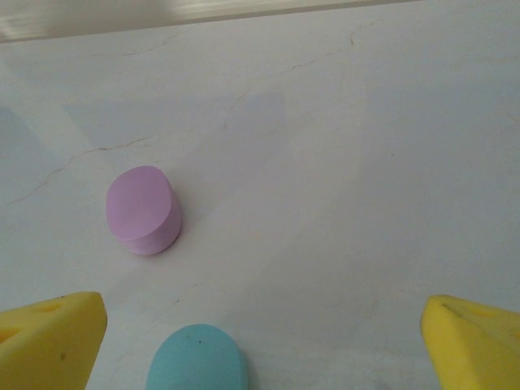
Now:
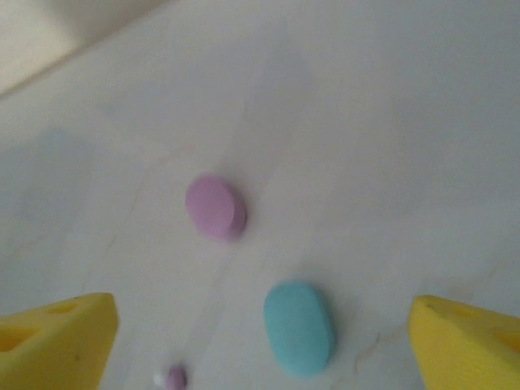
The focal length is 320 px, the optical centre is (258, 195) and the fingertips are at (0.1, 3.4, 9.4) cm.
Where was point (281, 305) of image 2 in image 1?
[185, 354]
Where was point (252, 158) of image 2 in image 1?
[214, 171]
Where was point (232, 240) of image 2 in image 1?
[153, 252]
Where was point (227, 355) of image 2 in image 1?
out of view
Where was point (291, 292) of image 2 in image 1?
[205, 343]
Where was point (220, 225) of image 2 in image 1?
[144, 224]
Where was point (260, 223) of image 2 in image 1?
[196, 244]
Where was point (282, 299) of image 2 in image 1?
[188, 347]
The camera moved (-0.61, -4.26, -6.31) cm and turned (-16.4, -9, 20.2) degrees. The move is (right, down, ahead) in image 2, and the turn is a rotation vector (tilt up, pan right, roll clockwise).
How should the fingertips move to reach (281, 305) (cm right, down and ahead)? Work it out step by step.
Match in image 1: (185, 354)
Lens distortion: small
Corrected for the turn = (185, 354) rotated by (16.4, 9, -20.2) degrees = (278, 257)
Shift in y = 257 − 305 = -48 px
Pixels from centre = 257 − 195 = 62 px
Depth = (focal length × move down − pixels from centre × move ahead) ÷ shift = (320 × (-4.26) − 62 × (-6.31)) ÷ (-48) = (-1363.2 − (-391.22)) ÷ (-48) = -971.98 ÷ (-48) = 20.2 cm
Right of the camera = (x − centre x) × depth ÷ focal length = (281 − 258) × 20.2 ÷ 320 = 1.5 cm
Down from the camera = (y − centre y) × depth ÷ focal length = (305 − 195) × 20.2 ÷ 320 = 6.9 cm
From the fingertips = (right, down, depth) − fingertips = (1.5, 6.9, 20.2) − (0.1, 3.4, 9.4) = (1.4, 3.5, 10.8) cm
Between the fingers? no
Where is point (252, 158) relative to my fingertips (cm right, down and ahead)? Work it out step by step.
Match in image 1: (214, 171)
Lens distortion: small
Corrected for the turn = (214, 171) rotated by (16.4, 9, -20.2) degrees = (240, 86)
Shift in y = 86 − 158 = -72 px
Pixels from centre = 86 − 195 = -109 px
Depth = (focal length × move down − pixels from centre × move ahead) ÷ shift = (320 × (-4.26) − (-109) × (-6.31)) ÷ (-72) = (-1363.2 − 687.79) ÷ (-72) = -2050.99 ÷ (-72) = 28.5 cm
Right of the camera = (x − centre x) × depth ÷ focal length = (252 − 258) × 28.5 ÷ 320 = -0.5 cm
Down from the camera = (y − centre y) × depth ÷ focal length = (158 − 195) × 28.5 ÷ 320 = -3.3 cm
From the fingertips = (right, down, depth) − fingertips = (-0.5, -3.3, 28.5) − (0.1, 3.4, 9.4) = (-0.6, -6.7, 19.1) cm
Between the fingers? no
